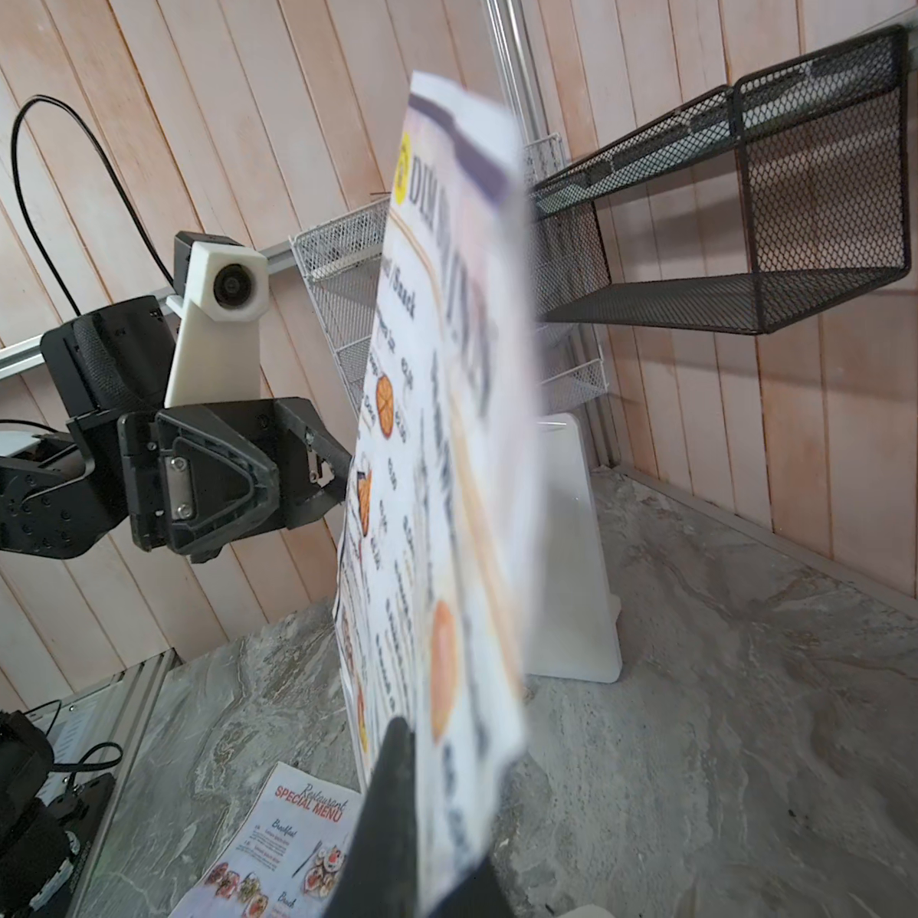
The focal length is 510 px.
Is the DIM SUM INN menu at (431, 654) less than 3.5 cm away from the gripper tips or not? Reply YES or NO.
YES
